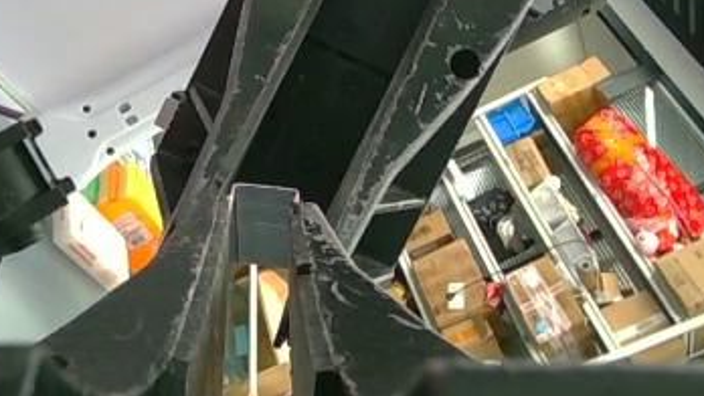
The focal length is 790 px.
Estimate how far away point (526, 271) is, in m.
3.91
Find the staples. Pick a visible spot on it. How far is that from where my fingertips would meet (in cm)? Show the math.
Where the fingertips would meet: at (253, 216), depth: about 14.9 cm
Staples: at (266, 227), depth: about 15.0 cm
Ahead = object depth - fingertip depth = 15.0 - 14.9 = 0.1 cm
Right of the fingertips: about 0.2 cm
Down from the fingertips: about 0.2 cm
Straight-line distance = sqrt(ahead^2 + right^2 + down^2) = sqrt(0.1^2 + 0.2^2 + 0.2^2) = 0.3 cm
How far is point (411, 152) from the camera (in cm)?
18.1
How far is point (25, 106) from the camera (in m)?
0.94
